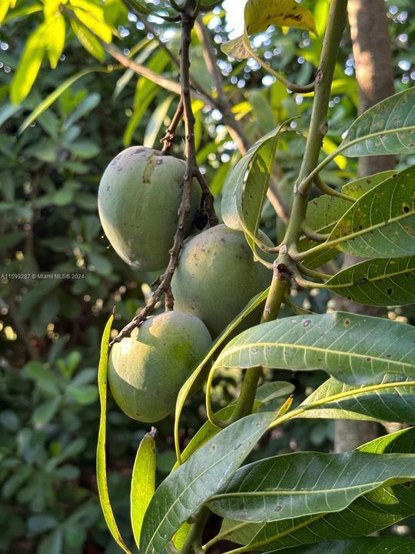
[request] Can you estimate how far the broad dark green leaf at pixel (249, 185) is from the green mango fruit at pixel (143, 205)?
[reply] About 11.7 centimeters.
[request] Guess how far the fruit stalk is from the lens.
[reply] The depth is 88.1 centimeters.
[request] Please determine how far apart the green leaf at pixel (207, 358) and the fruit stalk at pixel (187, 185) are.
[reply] That's roughly 17.6 centimeters.
